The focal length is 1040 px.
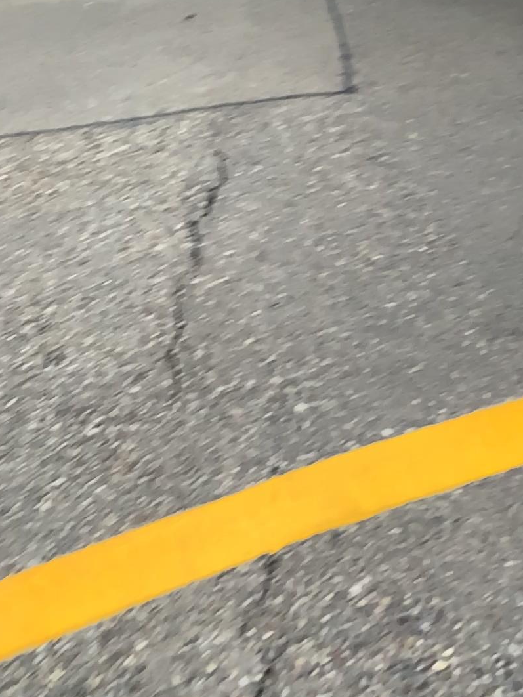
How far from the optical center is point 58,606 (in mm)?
1675

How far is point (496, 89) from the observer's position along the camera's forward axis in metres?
3.02

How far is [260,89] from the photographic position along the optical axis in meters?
3.18

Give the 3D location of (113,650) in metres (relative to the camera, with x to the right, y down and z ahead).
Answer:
(-0.22, 0.45, 1.59)

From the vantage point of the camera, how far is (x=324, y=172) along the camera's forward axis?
2.69 m

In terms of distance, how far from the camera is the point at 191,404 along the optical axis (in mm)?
2029

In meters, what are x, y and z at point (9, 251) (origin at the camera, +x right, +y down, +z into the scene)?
(-0.62, -0.24, 2.57)

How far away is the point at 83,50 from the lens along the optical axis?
12.2 feet

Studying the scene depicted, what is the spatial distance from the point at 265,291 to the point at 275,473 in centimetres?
56

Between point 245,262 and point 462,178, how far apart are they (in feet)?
2.07

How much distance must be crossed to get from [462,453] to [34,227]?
1336mm

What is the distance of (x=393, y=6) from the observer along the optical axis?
366cm

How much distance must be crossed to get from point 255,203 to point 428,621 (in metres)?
1.32

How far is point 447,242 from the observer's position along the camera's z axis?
7.78ft

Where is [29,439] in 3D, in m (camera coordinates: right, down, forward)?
(-0.45, 0.17, 2.01)

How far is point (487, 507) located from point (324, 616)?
339mm

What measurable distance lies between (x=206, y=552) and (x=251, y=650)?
211 millimetres

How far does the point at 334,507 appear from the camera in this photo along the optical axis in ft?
5.80
